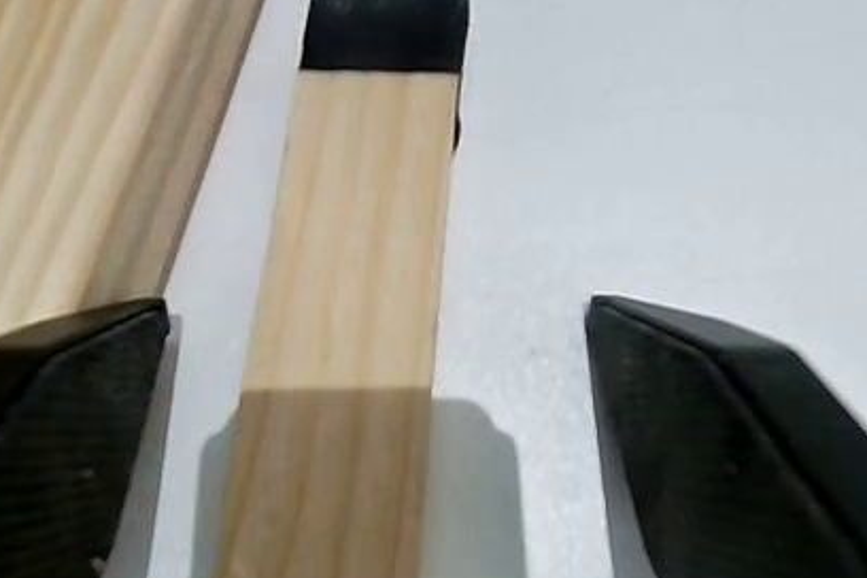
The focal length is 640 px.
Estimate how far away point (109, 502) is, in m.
0.084
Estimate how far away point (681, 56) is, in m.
0.112
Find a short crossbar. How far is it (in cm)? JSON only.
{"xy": [347, 236], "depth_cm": 9.9}
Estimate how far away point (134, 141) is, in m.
0.098
